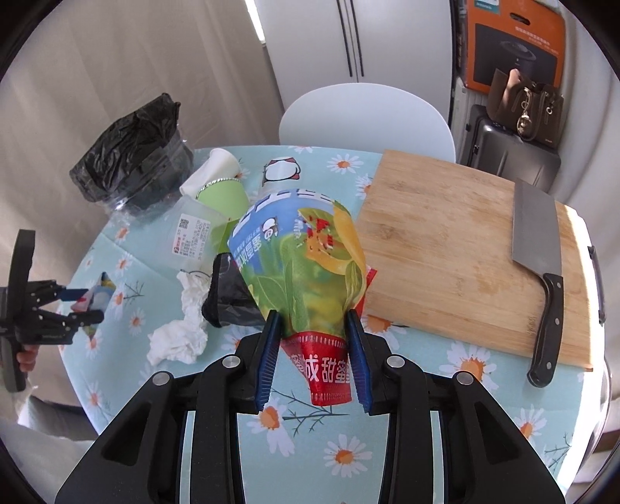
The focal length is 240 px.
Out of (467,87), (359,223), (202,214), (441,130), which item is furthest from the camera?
(467,87)

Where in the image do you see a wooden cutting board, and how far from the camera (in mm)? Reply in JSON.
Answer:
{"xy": [438, 240], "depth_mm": 223}

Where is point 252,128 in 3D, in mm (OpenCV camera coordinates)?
(-298, -676, 1093)

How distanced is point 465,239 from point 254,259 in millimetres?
217

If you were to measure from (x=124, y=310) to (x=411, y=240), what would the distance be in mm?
400

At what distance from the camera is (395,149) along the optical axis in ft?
1.301

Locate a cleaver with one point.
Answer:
(538,271)

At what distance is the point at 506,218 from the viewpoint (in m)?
0.216

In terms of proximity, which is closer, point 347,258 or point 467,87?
point 347,258

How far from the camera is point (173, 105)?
1.004ft

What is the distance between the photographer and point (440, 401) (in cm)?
6.0

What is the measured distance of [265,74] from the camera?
1055 millimetres

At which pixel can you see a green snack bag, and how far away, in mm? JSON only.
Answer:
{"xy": [307, 263], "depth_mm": 107}

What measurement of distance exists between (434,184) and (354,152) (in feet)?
0.502

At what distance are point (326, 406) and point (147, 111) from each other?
0.444m

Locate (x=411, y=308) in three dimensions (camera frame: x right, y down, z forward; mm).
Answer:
(90, 44, 193)

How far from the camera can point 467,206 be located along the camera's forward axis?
239mm

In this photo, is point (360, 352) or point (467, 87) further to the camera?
point (467, 87)

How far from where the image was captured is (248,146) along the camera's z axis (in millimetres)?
447

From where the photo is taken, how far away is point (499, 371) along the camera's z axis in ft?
0.494
